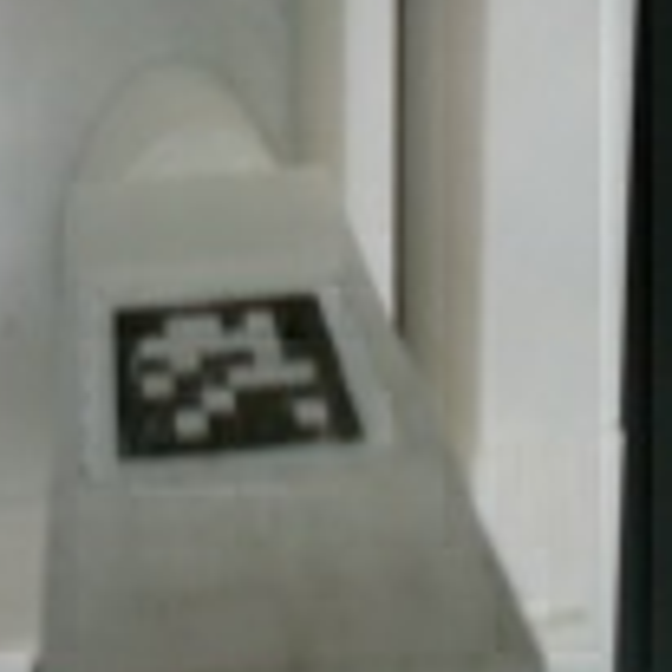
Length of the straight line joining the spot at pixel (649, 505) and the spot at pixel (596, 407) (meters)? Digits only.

0.048

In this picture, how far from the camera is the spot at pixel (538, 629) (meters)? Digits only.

0.146

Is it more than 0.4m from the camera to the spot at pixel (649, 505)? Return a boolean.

false

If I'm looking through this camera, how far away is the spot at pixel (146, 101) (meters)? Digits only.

0.145

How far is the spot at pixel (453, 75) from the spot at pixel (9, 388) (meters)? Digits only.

0.069

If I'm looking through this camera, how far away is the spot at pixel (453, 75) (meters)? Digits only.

0.137

